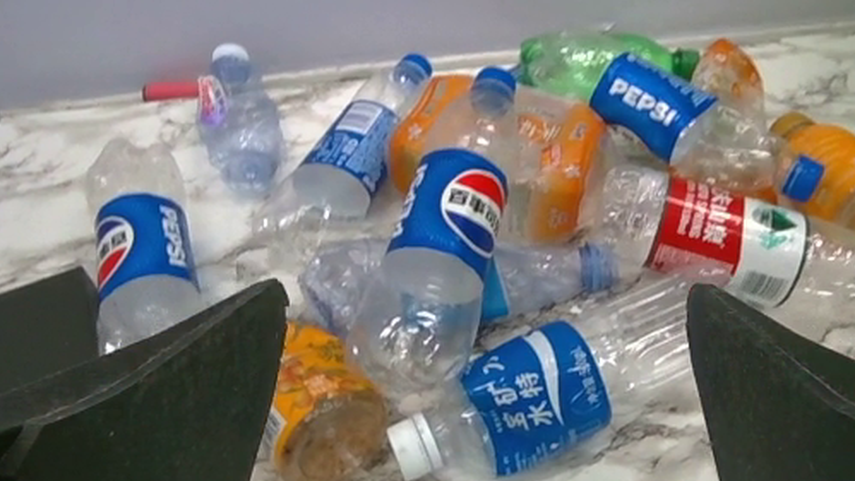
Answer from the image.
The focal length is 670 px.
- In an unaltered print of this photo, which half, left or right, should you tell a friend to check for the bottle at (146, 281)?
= left
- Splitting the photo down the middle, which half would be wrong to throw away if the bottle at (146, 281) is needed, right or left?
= left
